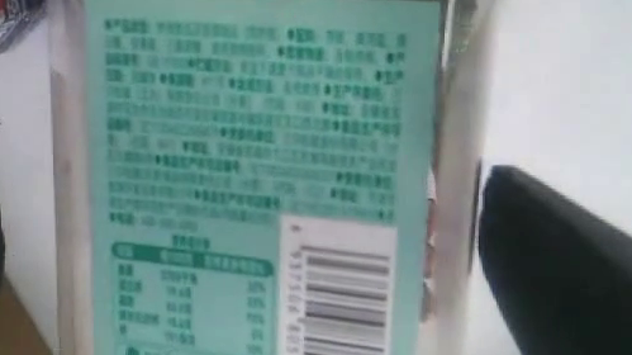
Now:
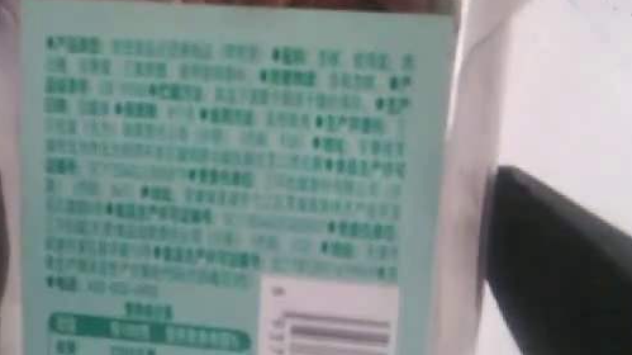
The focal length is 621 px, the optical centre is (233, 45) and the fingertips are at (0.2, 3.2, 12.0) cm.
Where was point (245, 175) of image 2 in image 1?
[267, 134]
